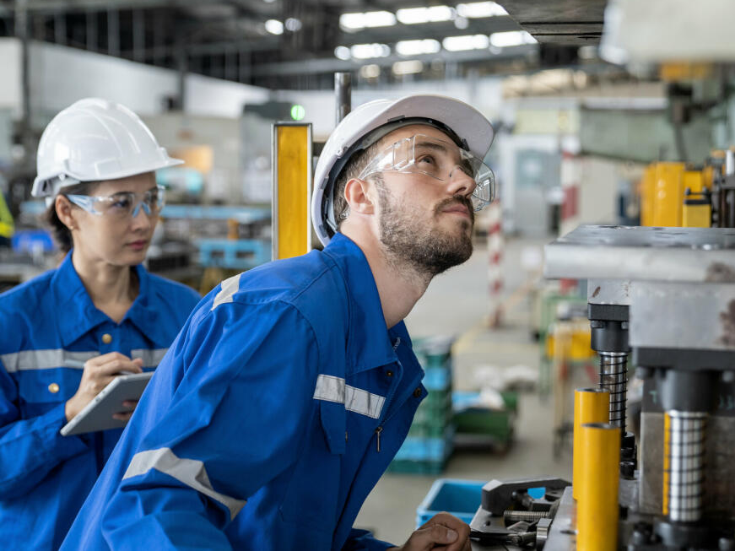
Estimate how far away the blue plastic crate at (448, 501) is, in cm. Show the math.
Edge pixels: (418, 505), (480, 505)
Physical size ~ 20.1 cm
Apparent size = 480 - 418 = 62 px
Focal length ~ 890 px
Distance from the camera = focal length * physical size / apparent size = 890 * 20.1 / 62 = 288.5 cm
